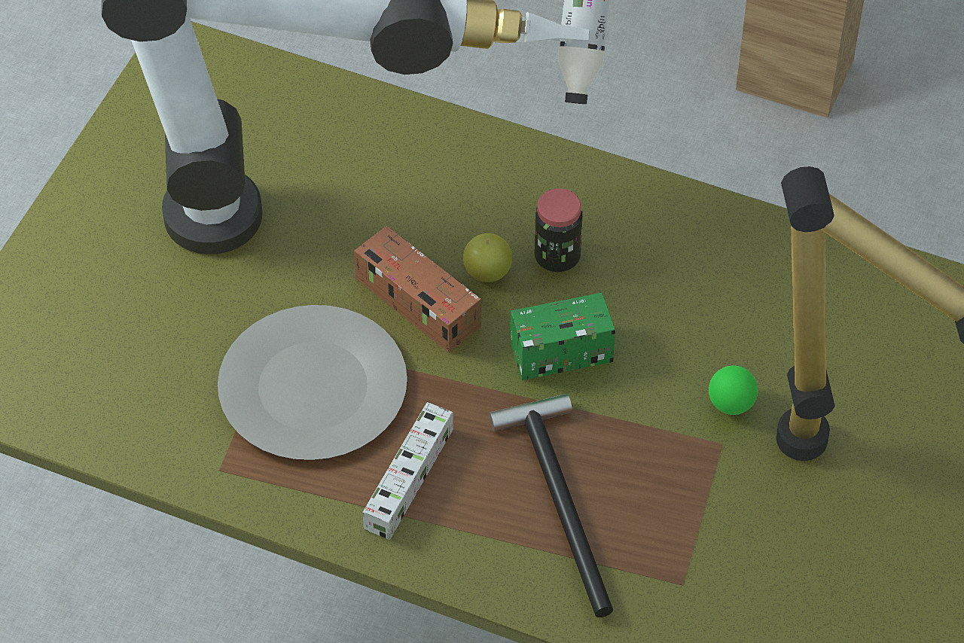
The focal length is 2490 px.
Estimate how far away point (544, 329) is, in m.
3.39
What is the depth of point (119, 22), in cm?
318.0
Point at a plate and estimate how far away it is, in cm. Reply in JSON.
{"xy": [312, 382], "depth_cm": 342.3}
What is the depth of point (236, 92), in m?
3.75
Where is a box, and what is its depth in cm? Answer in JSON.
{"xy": [407, 470], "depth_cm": 328.9}
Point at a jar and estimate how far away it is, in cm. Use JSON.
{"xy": [558, 230], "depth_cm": 346.1}
